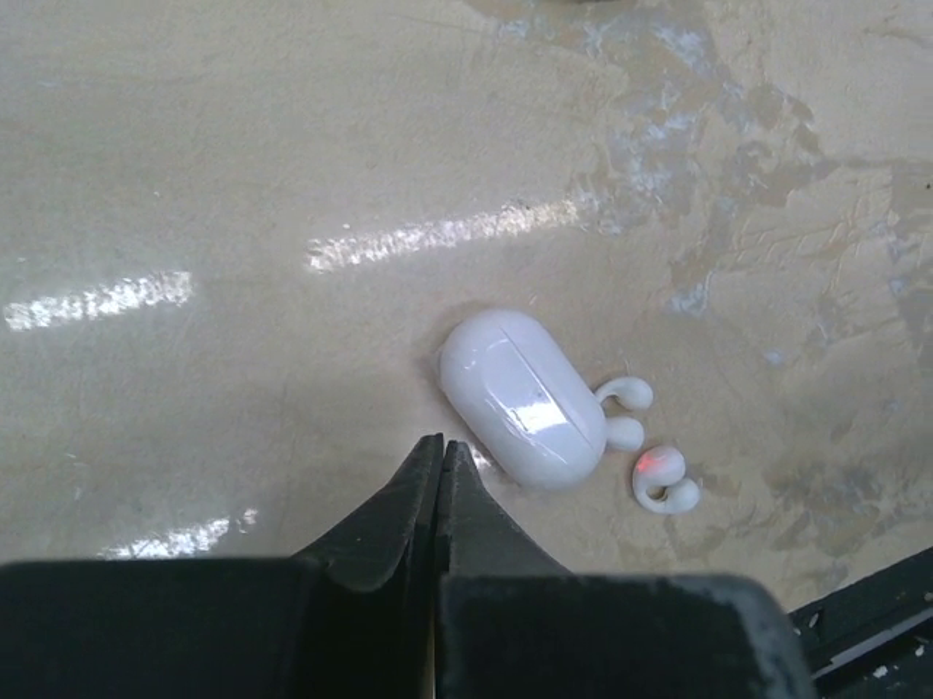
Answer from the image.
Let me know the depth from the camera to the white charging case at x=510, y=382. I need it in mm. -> 179 mm
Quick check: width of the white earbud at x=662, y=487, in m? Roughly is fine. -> 0.02 m
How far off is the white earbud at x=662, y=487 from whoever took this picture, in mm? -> 219 mm
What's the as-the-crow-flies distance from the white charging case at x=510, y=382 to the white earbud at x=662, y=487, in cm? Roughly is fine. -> 8 cm
